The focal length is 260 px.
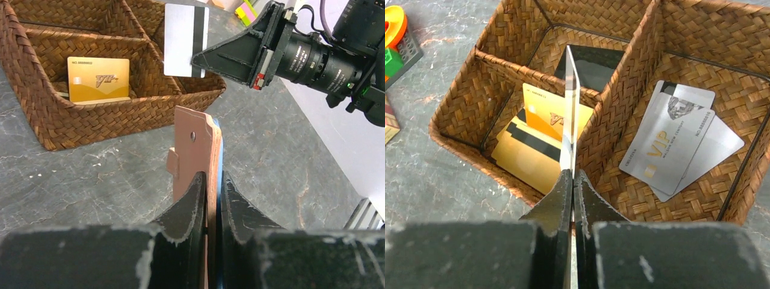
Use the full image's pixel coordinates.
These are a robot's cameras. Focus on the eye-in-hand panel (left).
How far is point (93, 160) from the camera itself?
31.4cm

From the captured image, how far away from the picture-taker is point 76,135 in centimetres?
28.8

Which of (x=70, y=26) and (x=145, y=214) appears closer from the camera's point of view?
(x=145, y=214)

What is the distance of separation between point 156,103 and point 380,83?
0.265 m

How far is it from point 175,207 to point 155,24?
17.78 inches

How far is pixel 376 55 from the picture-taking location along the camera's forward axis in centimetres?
27.8

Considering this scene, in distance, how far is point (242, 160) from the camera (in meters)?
0.469

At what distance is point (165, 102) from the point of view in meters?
0.330

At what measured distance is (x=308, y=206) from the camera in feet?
1.692

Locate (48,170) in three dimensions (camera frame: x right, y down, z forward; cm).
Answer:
(-14.7, 2.7, 28.1)

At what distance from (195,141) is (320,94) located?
0.723 m

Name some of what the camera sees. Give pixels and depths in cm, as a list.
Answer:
- card holder (196, 150): 15.7 cm

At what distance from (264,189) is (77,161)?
310 mm

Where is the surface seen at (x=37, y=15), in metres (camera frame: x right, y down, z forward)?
(-0.199, -0.167, 0.355)

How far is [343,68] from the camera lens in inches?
11.71

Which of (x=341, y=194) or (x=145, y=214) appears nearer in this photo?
(x=145, y=214)

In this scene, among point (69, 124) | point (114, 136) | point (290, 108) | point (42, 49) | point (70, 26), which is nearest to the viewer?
point (69, 124)

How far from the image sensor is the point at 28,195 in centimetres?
26.0
